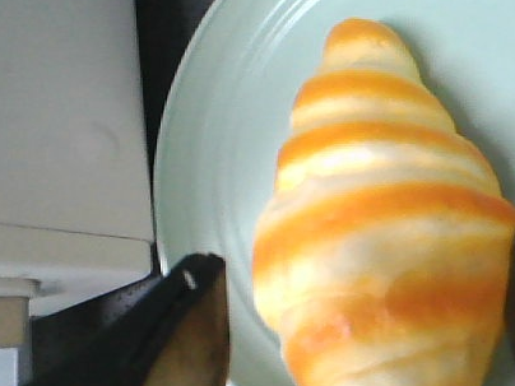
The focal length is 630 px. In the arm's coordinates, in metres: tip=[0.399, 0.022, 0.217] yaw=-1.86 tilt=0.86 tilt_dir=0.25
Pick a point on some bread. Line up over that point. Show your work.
Bread: pixel (386, 227)
Going straight down, the gripper lands at: (470, 309)
Error right in the picture ≈ -0.013 m
Error up in the picture ≈ 0.020 m
Picture right, in the arm's axes = (cos(yaw), sin(yaw)) = (cos(-1.86), sin(-1.86)) = (-0.285, -0.958)
Picture up, in the arm's axes = (-sin(yaw), cos(yaw)) = (0.958, -0.285)
Move = error right · picture right + error up · picture up = -0.013 · (-0.285, -0.958) + 0.020 · (0.958, -0.285) = (0.023, 0.007) m
Target = tip + move = (0.399, 0.022) + (0.023, 0.007) = (0.422, 0.029) m
Length of the move = √(0.023² + 0.007²) = 0.024 m
Lined up to begin with (within 0.02 m)? 0.024 ≥ 0.02, so no
